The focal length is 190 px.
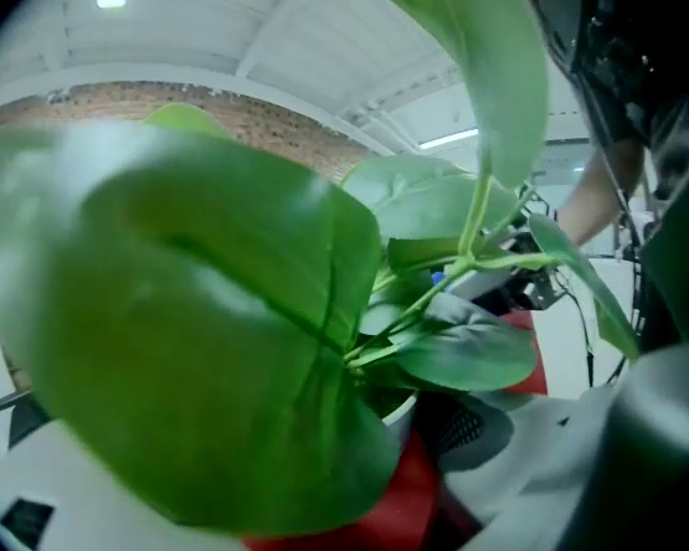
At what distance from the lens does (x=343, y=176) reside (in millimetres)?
2282

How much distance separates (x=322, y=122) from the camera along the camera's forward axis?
200.2cm

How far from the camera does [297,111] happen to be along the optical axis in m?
1.73

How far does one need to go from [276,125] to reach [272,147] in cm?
28.3

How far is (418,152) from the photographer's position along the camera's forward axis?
3341 mm

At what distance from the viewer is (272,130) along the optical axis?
152.5 cm

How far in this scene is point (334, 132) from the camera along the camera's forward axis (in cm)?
219.0

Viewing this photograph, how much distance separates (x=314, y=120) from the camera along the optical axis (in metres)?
1.94

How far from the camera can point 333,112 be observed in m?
2.12

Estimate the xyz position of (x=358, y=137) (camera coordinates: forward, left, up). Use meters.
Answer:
(2.533, -0.233, 2.116)

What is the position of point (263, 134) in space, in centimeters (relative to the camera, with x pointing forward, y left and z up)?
(146.1, 73.8, 134.7)

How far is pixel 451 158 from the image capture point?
346.9 cm

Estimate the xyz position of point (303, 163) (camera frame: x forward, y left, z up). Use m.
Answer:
(1.810, 0.418, 1.197)
